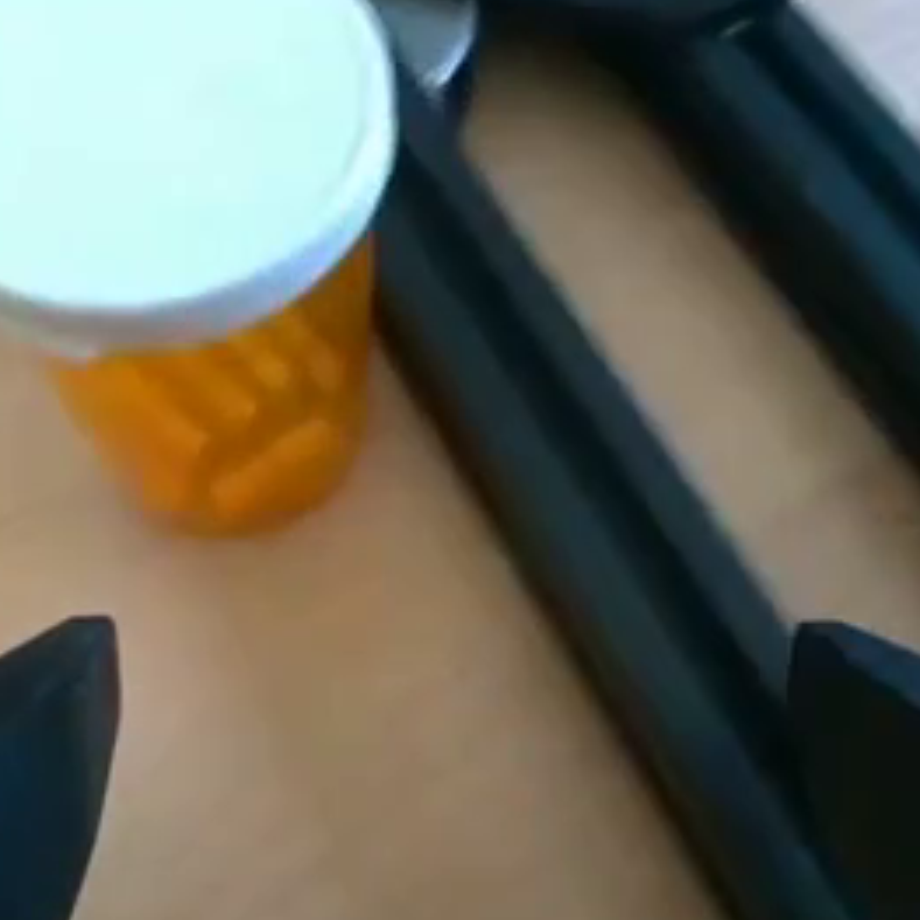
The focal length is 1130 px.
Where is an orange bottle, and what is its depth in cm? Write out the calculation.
Location: (166, 208)
Edges: (31, 332), (387, 37)
Size in pixels = √((387 - 31)² + (332 - 37)²) = 462 px
Real size ≈ 4.1 cm
Depth = focal length · real size / size in pixels = 1130 · 4.1 / 462 = 10.0 cm
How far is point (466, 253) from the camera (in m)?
0.148
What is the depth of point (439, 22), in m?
0.163
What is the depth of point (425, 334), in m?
0.145
